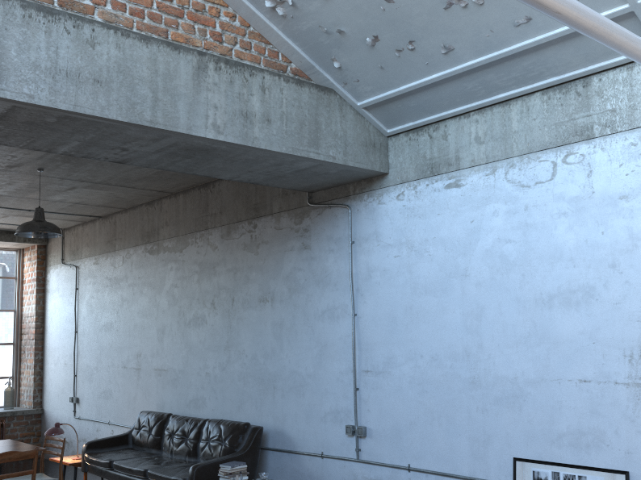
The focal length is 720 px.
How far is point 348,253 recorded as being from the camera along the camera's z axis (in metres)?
6.98

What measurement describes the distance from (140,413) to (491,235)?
5548mm

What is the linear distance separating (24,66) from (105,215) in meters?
6.82

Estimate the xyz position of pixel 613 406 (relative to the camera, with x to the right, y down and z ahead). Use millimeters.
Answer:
(2012, 1146, 4911)

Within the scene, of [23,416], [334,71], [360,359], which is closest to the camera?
[334,71]

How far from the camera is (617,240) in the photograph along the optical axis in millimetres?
4980

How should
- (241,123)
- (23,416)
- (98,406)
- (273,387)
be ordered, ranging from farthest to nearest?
(23,416), (98,406), (273,387), (241,123)

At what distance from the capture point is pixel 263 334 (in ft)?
25.9

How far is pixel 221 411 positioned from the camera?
8386 millimetres

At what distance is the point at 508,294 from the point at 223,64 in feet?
9.31

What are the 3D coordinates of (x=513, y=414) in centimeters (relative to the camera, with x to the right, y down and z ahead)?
(148, 134, 549)

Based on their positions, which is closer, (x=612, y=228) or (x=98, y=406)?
(x=612, y=228)

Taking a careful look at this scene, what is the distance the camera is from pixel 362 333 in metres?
6.75

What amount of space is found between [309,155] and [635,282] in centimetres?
270

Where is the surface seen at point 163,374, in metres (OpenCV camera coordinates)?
(-2.08, 1.78, 9.44)

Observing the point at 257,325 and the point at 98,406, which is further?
the point at 98,406

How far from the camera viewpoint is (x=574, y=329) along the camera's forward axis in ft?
17.0

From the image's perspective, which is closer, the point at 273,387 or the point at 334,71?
the point at 334,71

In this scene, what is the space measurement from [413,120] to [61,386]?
8.30 metres

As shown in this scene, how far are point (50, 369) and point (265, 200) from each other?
6.43m

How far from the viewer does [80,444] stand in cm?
1118

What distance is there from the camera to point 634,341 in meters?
4.84

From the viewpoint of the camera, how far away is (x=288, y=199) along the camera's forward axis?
7.74m
